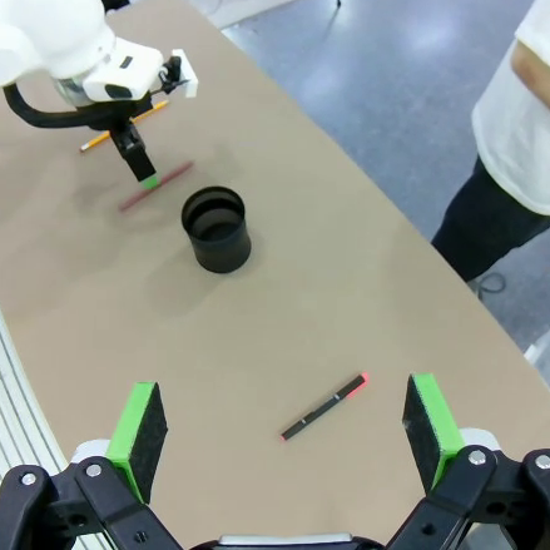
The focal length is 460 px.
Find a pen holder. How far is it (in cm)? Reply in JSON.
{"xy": [214, 212], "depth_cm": 60.7}
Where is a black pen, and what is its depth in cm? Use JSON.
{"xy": [361, 380], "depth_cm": 56.2}
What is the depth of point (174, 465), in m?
0.53
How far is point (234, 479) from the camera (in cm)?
52.3
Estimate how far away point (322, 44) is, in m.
2.18
